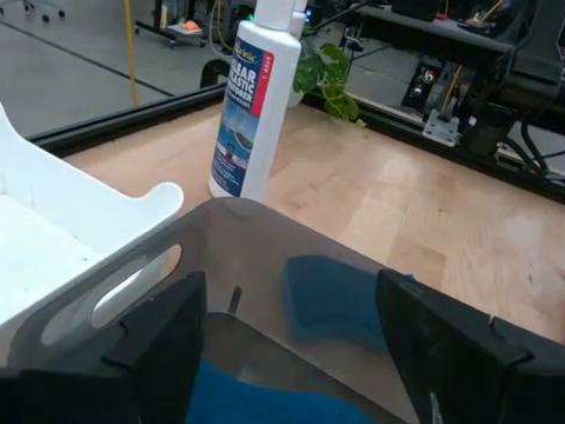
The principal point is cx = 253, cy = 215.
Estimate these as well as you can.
Prompt: Give the white bottle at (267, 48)'s coordinates in the camera frame, in centimeters, with axes x right, y down, z forward.
Response: 1.0, -11.7, 26.6

